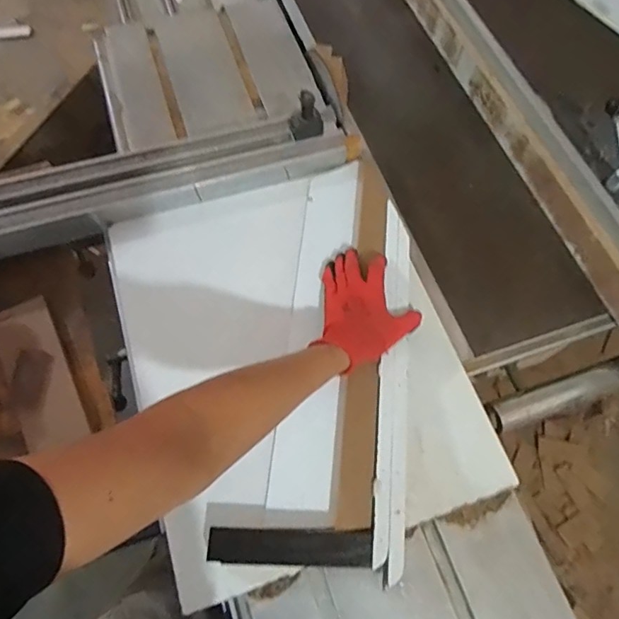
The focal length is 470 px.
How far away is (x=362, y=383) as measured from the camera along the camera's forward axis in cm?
61.7

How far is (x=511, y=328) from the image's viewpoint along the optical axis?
2.337 feet

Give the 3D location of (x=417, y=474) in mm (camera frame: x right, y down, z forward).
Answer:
(134, 204, 591)

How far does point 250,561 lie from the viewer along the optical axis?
540 mm

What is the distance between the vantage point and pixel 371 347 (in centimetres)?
62.1

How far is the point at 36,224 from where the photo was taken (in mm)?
701

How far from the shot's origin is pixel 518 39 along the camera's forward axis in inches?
41.90

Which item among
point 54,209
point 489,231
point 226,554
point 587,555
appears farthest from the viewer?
point 587,555

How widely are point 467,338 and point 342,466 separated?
0.906ft

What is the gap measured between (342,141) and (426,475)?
51.9 centimetres

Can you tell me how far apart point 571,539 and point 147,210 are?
1.43 m

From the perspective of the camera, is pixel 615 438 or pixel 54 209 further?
pixel 615 438

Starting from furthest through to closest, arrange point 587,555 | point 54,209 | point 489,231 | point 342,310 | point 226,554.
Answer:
point 587,555
point 489,231
point 54,209
point 342,310
point 226,554

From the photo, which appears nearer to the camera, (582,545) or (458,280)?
(458,280)

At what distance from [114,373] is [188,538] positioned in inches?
11.37

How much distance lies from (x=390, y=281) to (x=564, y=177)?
351mm

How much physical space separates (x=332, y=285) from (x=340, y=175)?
21.7cm

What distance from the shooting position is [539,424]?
4.977 feet

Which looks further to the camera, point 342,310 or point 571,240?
point 571,240

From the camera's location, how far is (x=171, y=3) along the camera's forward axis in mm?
1000

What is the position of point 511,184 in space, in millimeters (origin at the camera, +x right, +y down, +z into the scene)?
(354, -219, 825)

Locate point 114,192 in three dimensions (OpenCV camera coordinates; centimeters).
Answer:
(-29.7, -17.9, 72.2)

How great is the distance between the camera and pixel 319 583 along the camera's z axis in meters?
0.57
